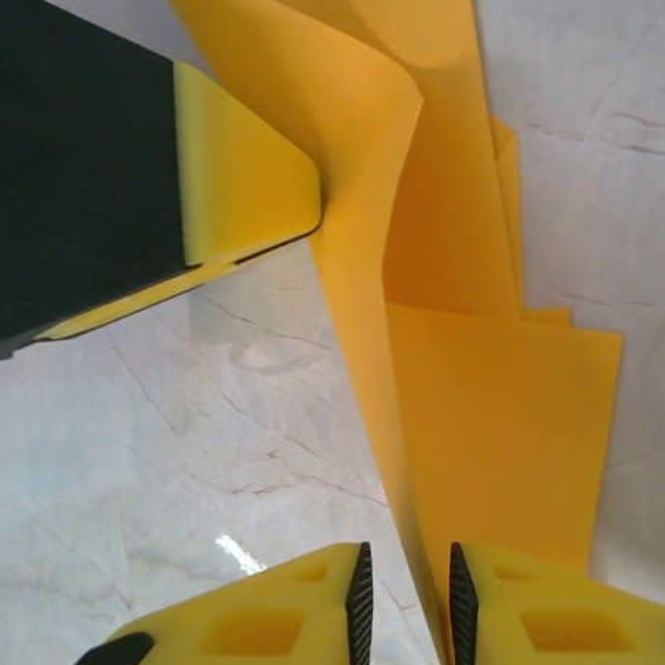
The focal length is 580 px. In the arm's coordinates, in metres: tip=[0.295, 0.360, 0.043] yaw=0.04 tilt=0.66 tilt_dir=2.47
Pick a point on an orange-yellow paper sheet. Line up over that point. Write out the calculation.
Orange-yellow paper sheet: pixel (485, 397)
Where the gripper would land: (478, 522)
Error right in the picture ≈ 0.001 m
Error up in the picture ≈ 0.026 m
Picture right, in the arm's axes = (cos(yaw), sin(yaw)) = (cos(0.04), sin(0.04)) = (0.999, 0.040)
Picture up, in the arm's axes = (-sin(yaw), cos(yaw)) = (-0.040, 0.999)
Move = error right * picture right + error up * picture up = 0.001 * (0.999, 0.040) + 0.026 * (-0.040, 0.999) = (0.000, 0.026) m
New position = tip + move = (0.295, 0.360) + (0.000, 0.026) = (0.295, 0.386) m
Length of the move = sqrt(0.000^2 + 0.026^2) = 0.026 m
Lined up before moving (within 0.02 m)? 0.026 >= 0.02, so no
